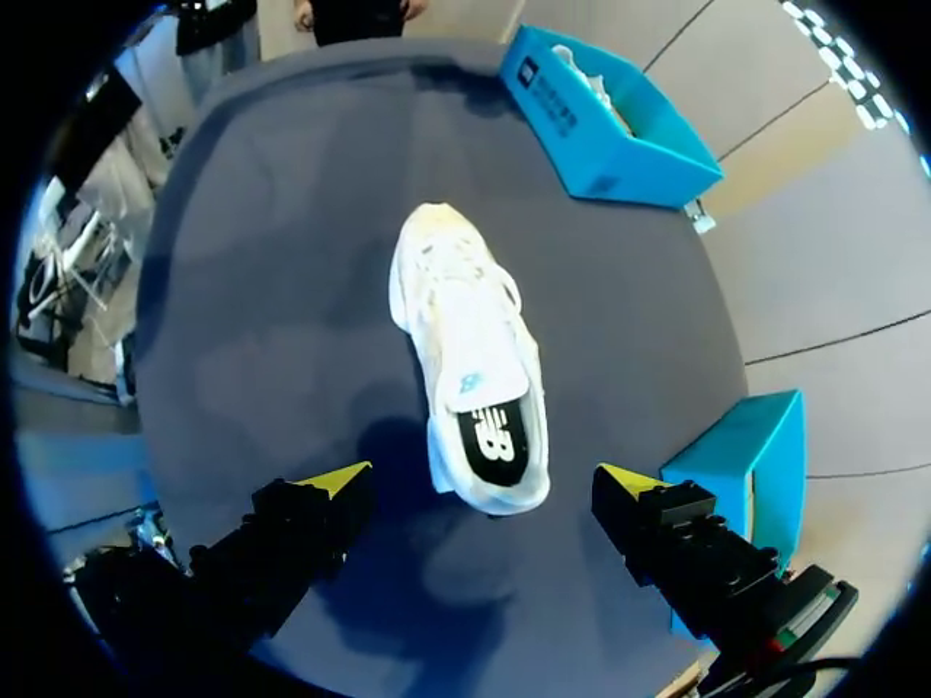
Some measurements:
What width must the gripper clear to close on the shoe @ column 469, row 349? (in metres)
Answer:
0.086 metres
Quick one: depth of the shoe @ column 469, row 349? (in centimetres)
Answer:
20.9 centimetres
